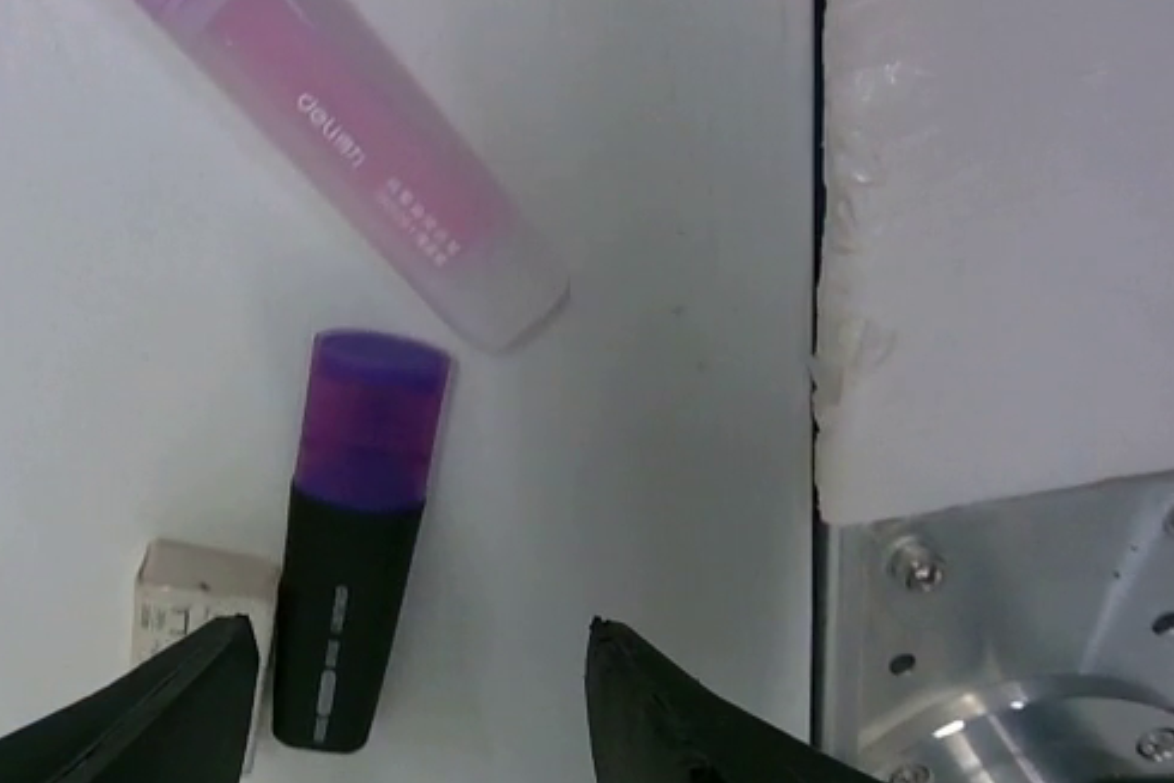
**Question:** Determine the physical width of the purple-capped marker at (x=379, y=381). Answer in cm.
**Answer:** approximately 2.7 cm

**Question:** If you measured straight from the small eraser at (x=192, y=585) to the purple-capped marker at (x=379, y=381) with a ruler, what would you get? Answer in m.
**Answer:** approximately 0.063 m

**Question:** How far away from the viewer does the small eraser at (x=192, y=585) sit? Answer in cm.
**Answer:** approximately 20.1 cm

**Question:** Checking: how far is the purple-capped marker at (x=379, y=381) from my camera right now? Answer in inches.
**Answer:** approximately 7.0 in

